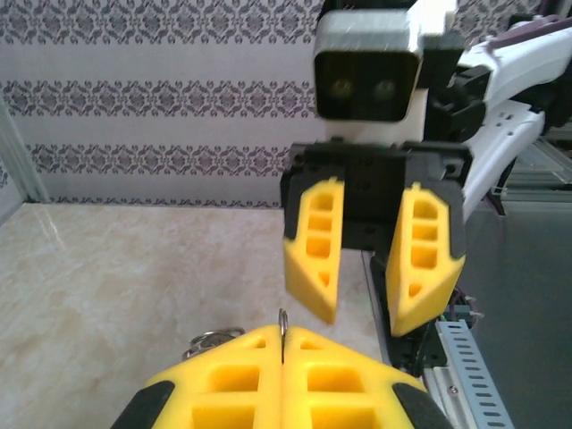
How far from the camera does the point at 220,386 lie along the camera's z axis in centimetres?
7.4

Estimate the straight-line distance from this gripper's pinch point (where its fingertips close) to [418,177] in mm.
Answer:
112

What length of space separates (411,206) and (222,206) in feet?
2.237

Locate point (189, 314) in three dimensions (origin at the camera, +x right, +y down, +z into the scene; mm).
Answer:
(-132, 142, 514)

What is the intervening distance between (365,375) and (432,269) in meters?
0.091

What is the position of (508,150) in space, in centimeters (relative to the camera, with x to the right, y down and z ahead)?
(26.1, -7.6, 39.7)

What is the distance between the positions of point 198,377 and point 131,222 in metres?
0.690

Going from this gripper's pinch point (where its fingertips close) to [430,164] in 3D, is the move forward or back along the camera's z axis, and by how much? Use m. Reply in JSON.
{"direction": "forward", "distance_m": 0.079}

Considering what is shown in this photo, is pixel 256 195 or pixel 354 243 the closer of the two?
pixel 354 243

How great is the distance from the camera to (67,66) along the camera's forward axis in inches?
25.67

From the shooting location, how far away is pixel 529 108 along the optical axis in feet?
1.314

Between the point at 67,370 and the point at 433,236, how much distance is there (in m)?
0.483

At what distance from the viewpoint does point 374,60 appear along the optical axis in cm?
13.5

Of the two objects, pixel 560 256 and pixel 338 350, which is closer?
pixel 338 350

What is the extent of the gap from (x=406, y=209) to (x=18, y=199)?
0.896m

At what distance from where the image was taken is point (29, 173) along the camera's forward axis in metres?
0.785

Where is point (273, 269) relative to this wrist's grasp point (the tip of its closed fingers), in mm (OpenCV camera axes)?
(-12, 52, 492)

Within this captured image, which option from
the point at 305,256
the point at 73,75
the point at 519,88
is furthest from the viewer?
the point at 73,75

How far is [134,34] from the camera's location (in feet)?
2.007

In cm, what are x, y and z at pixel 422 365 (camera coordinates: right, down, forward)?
(17.8, 18.4, 43.6)

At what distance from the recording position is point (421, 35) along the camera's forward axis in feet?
0.438

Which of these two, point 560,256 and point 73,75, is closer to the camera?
point 560,256

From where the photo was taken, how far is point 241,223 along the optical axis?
68.8 centimetres

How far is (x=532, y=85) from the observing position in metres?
0.361

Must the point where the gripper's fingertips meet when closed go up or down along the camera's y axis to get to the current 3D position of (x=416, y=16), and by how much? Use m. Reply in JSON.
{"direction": "up", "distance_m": 0.111}

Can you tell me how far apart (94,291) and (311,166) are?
499mm

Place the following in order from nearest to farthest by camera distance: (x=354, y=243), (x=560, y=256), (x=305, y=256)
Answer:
1. (x=305, y=256)
2. (x=354, y=243)
3. (x=560, y=256)
